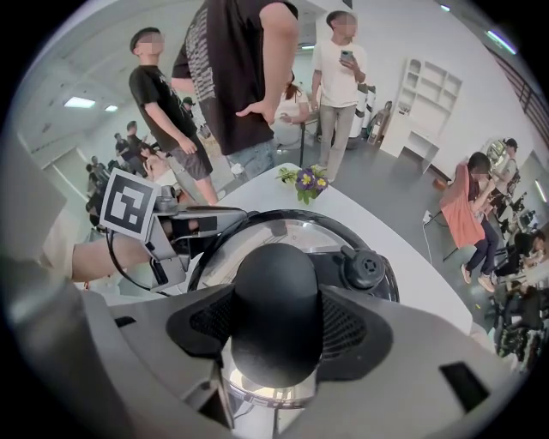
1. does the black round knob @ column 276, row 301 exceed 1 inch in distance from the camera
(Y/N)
Y.
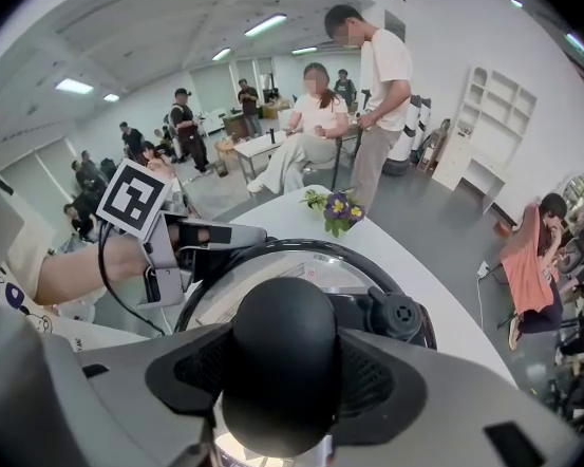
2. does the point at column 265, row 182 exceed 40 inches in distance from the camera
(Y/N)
Y.
